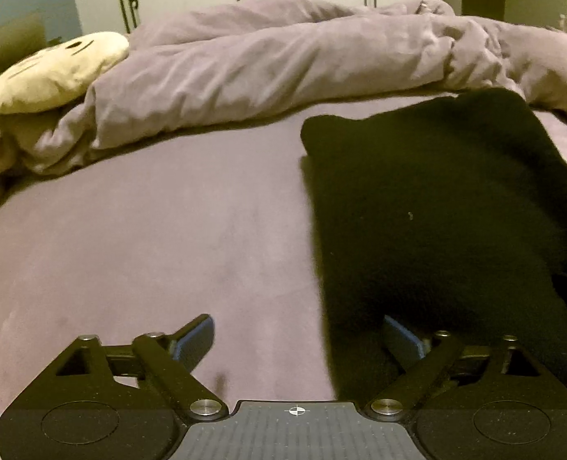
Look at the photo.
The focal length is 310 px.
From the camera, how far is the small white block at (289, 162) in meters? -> Not found
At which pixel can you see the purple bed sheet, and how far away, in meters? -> (151, 240), 0.290 m
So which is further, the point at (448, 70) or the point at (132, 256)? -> The point at (448, 70)
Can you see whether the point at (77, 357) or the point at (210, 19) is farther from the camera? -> The point at (210, 19)
